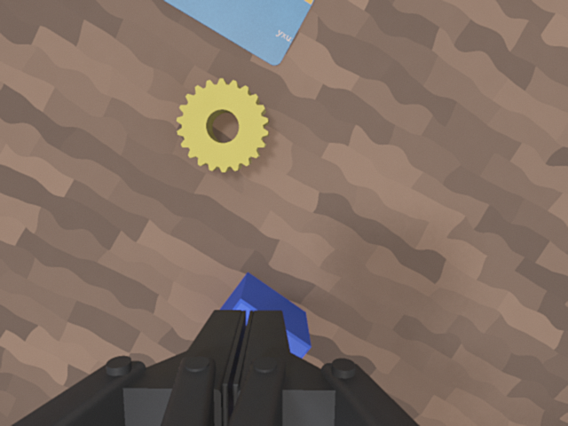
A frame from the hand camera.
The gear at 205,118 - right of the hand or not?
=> No.
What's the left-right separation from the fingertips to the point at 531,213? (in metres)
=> Should be 0.121 metres to the right.
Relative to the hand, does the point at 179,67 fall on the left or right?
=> Left, judging by the image.
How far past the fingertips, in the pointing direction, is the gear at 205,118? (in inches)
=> 2.0 inches in the pointing direction.
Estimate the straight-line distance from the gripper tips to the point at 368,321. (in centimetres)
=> 8.9 centimetres away.
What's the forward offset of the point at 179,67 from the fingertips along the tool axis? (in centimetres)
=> Approximately 6.6 centimetres.
